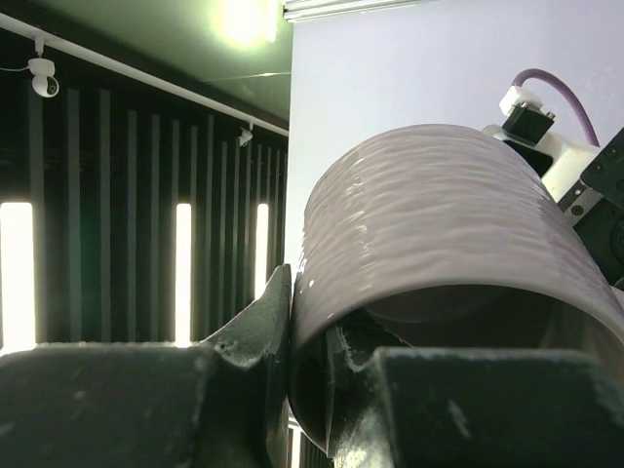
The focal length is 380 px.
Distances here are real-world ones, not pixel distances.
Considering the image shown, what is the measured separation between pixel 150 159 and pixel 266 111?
998 mm

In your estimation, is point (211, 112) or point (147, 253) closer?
point (147, 253)

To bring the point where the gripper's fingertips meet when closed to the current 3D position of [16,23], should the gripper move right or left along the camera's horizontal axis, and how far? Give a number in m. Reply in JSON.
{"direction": "left", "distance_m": 0.965}

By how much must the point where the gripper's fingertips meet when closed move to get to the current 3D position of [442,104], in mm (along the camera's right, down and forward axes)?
(277, -292, 650)

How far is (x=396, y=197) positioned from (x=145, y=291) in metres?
2.150

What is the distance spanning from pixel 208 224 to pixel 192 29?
1215 millimetres

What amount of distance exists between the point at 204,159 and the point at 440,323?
2.357 meters

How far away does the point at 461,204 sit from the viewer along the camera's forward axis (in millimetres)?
102

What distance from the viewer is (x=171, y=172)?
6.966ft

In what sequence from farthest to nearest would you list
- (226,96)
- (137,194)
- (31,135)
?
(226,96) → (137,194) → (31,135)

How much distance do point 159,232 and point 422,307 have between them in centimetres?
213.3

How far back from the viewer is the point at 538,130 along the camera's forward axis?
0.222m

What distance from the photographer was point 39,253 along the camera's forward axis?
1.549 meters

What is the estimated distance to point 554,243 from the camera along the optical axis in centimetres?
9.7

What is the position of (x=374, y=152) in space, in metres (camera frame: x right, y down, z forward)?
(0.021, -0.028, 0.130)

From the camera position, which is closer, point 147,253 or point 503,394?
point 503,394

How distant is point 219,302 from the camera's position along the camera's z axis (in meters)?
2.566

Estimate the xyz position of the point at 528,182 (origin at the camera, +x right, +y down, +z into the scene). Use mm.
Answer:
(68, -17, 119)

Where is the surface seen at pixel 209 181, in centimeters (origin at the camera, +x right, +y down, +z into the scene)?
(-64.4, -33.5, 238.5)

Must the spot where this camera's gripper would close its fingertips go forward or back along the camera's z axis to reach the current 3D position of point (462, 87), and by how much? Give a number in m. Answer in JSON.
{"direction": "forward", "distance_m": 0.632}

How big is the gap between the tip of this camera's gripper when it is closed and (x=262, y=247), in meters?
2.893

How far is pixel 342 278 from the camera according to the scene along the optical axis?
0.320ft

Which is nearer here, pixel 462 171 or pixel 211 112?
pixel 462 171

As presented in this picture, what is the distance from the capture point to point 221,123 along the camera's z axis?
246.6cm

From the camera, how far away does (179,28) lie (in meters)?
1.447

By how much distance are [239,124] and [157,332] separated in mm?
1445

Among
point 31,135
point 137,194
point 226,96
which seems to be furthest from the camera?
point 226,96
